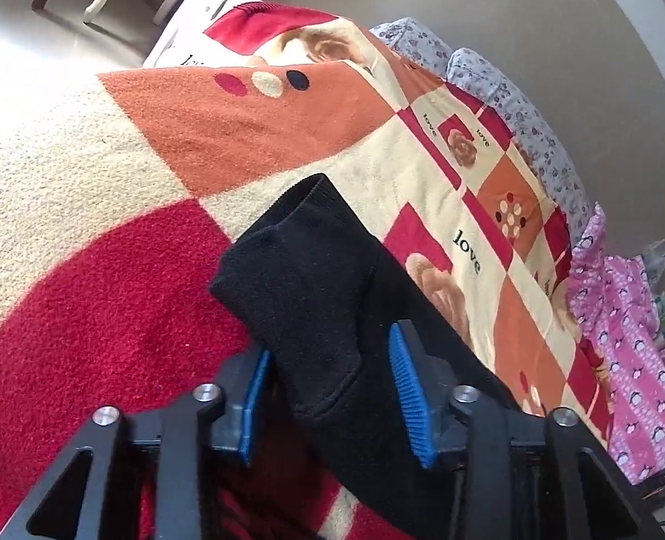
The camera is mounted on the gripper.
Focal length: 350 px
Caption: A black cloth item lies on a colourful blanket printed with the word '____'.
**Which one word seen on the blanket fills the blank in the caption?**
love

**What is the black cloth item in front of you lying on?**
A red, orange and cream blanket

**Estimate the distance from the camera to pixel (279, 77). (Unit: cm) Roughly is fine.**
Maybe 29 cm.

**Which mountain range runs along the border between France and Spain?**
The Pyrenees

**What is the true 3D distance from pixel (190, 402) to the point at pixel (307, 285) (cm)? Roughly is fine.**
Best guess: 7 cm.

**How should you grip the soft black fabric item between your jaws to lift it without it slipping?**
Pinch the fabric firmly

